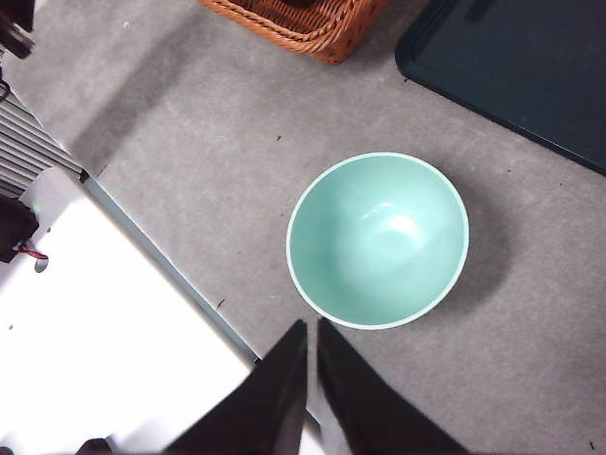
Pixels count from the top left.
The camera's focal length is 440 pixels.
[request] depth check: the surface at <480, 292> beyond the surface at <267, 378>? Answer yes or no.
[reply] Yes.
[request] The surface at <261, 109> is how far from the camera?
[reply] From the lens, the surface at <261, 109> is about 0.43 m away.
[request] Depth order question: does the surface at <98, 13> come after the surface at <553, 161> going away from the camera? Answer yes or no.
[reply] Yes.
